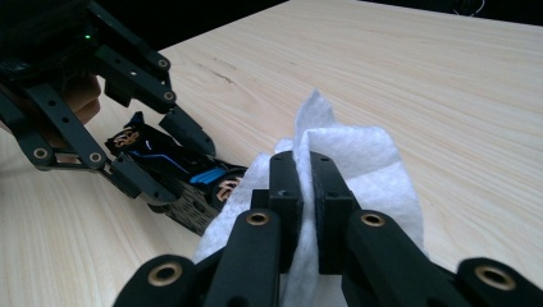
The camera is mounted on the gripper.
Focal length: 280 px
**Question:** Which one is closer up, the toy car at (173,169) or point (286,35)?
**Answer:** toy car at (173,169)

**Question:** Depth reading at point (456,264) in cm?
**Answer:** 15.6

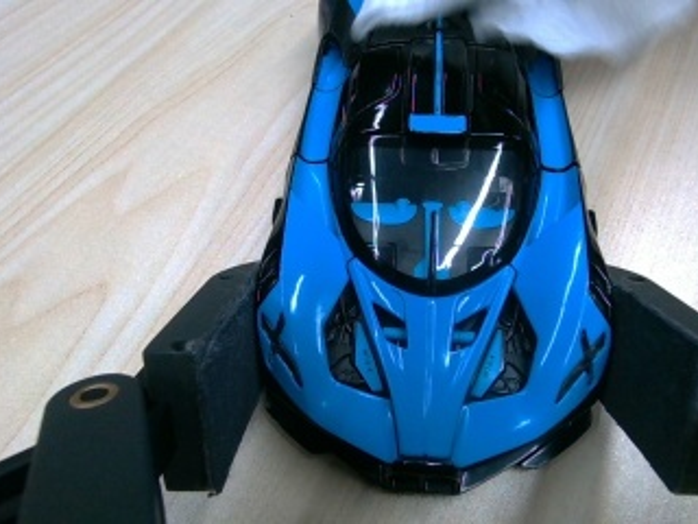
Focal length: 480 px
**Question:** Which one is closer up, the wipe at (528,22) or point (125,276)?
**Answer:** wipe at (528,22)

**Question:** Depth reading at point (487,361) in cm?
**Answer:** 7.5

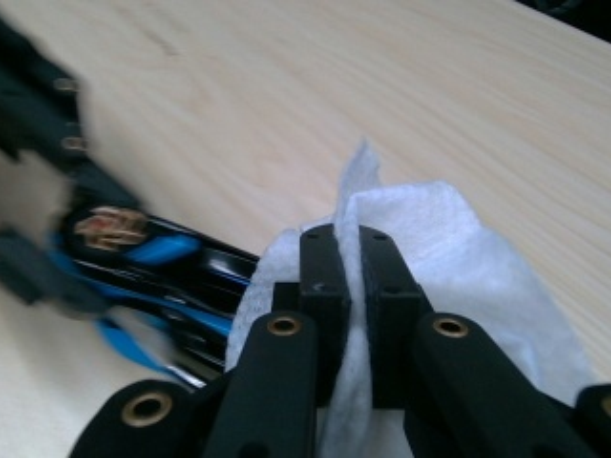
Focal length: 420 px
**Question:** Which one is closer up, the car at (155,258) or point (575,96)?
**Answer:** car at (155,258)

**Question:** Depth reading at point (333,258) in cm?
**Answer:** 8.6

